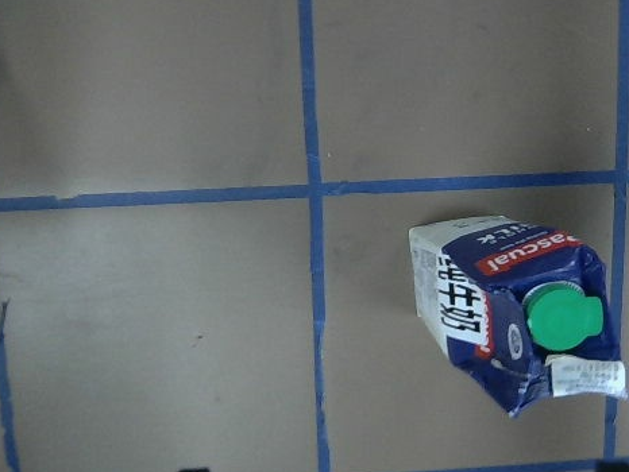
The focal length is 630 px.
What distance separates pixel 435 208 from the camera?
475mm

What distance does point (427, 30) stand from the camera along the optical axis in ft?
1.491

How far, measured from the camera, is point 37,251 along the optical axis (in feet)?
1.567

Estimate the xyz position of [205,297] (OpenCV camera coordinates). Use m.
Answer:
(-0.083, 0.047, 0.484)

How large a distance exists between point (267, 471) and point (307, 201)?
0.221 m

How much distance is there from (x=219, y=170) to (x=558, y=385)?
0.284 metres

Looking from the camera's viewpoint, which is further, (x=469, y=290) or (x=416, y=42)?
(x=416, y=42)

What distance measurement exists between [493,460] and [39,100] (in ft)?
1.463

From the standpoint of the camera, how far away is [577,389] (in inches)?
11.23

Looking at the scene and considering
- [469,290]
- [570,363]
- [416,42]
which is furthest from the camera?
[416,42]

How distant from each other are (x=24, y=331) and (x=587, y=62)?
0.468 meters

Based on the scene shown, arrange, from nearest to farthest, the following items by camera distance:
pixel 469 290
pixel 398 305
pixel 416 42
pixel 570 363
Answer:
1. pixel 570 363
2. pixel 469 290
3. pixel 416 42
4. pixel 398 305

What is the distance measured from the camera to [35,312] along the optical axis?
485 mm

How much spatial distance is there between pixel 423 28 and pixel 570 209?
0.177m

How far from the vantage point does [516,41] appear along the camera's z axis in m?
0.456

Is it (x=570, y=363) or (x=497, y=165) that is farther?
(x=497, y=165)

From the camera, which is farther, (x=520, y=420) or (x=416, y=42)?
(x=520, y=420)

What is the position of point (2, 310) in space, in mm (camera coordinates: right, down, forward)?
(-234, 56, 484)

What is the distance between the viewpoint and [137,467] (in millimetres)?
505

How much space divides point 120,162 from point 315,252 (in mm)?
156

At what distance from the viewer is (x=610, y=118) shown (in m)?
0.464

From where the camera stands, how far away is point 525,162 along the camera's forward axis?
46.9cm

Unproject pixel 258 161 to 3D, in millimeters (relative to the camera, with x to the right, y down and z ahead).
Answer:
(-41, -55, 468)
